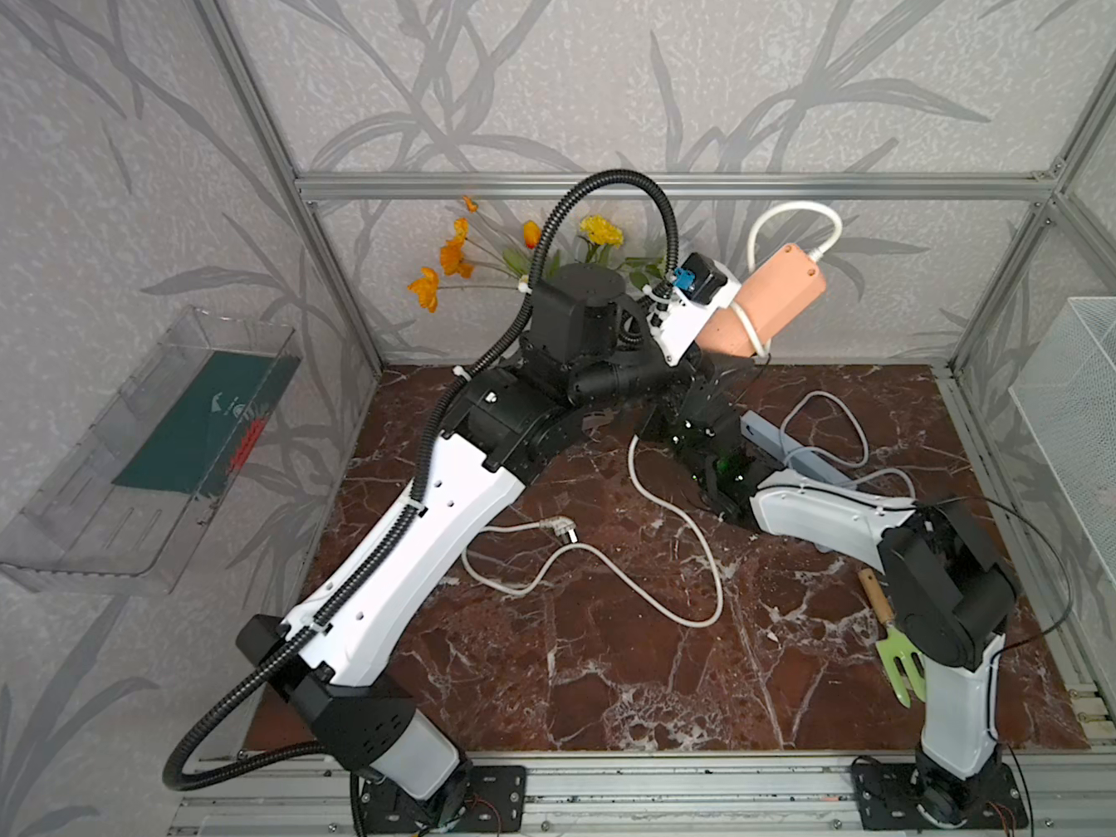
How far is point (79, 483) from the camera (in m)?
0.615
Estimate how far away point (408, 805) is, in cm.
69.1
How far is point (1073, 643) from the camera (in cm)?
90.8
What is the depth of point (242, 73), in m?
0.817
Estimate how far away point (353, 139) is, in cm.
91.8
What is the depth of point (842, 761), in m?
0.801
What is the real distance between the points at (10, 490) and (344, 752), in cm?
42.1
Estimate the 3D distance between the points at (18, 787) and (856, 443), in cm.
114.3
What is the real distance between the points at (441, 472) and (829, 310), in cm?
93.1
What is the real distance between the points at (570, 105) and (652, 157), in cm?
14.4
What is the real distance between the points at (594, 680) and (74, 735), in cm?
55.9
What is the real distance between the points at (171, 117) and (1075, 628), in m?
1.423
